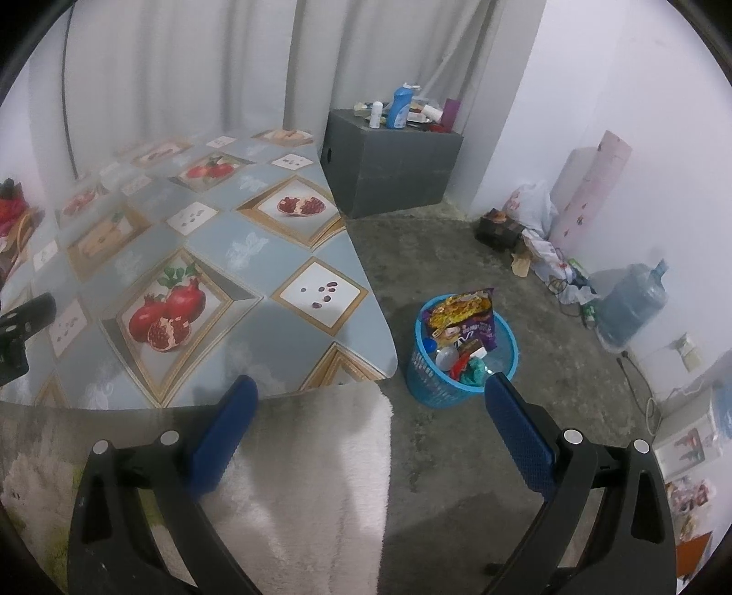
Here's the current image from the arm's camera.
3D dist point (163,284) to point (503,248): 1278 mm.
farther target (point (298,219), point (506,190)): Point (506,190).
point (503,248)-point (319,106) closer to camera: Point (319,106).
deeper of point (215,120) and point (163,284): Point (215,120).
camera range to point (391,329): 813 mm.
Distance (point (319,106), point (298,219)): 947 mm.
